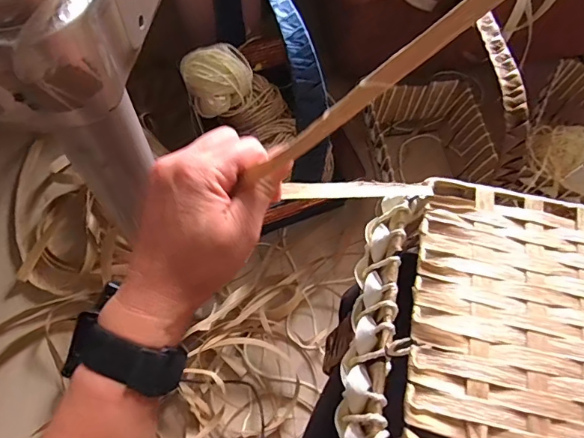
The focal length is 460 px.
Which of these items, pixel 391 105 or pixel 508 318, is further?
pixel 391 105

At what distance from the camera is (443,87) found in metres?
1.036

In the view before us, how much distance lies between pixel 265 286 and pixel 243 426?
0.256 meters

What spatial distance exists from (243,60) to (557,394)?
88.7 cm

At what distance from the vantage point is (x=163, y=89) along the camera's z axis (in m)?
1.227

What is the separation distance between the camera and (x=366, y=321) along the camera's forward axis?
1.241 feet

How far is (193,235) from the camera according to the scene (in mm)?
256

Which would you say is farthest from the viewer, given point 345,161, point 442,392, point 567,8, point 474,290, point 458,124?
point 567,8

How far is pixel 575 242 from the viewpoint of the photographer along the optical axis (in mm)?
331

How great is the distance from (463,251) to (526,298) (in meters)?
0.050

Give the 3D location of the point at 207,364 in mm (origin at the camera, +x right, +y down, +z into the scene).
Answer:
(-158, 272, 866)

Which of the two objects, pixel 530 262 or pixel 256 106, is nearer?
pixel 530 262

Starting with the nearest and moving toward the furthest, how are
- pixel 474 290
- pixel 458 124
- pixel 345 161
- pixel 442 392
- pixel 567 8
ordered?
pixel 442 392
pixel 474 290
pixel 345 161
pixel 458 124
pixel 567 8

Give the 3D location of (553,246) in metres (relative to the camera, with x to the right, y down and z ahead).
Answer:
(0.186, 0.019, 0.330)

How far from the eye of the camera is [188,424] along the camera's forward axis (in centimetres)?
83.1

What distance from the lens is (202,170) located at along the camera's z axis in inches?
10.26

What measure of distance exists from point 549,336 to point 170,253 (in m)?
0.245

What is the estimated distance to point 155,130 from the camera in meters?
1.079

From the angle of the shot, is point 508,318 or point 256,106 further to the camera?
point 256,106

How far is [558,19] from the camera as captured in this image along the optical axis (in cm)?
142.3

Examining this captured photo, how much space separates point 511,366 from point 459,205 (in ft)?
0.378

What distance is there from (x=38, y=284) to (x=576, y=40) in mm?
1628

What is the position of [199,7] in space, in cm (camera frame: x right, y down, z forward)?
(-21.7, -49.5, 109.1)
